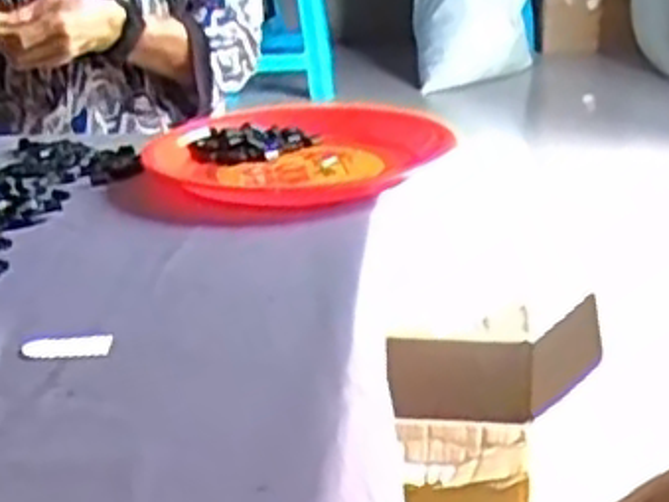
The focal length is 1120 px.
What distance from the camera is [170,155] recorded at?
985 millimetres

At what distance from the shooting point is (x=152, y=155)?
3.205 feet

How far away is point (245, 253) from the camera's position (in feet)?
2.619

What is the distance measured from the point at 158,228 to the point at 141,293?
12.0 cm

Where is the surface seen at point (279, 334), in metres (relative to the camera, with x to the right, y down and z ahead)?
(-0.034, 0.051, 0.681)

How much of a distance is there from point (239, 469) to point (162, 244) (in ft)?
1.038

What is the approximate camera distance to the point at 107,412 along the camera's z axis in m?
0.583

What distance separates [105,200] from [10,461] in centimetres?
43.0

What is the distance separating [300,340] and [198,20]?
0.738 m

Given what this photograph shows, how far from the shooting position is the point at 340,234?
84.6 cm

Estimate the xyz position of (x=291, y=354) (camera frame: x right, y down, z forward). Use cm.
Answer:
(-2.5, 6.1, 65.3)

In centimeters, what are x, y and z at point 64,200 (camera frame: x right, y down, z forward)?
(-22.3, -4.1, 92.7)

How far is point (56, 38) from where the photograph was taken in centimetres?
110.8

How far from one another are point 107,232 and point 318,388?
30.6 centimetres

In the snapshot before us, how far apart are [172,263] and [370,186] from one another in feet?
0.623

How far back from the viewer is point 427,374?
1.107 m

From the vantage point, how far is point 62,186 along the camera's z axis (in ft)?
3.141

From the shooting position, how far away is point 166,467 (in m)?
0.526
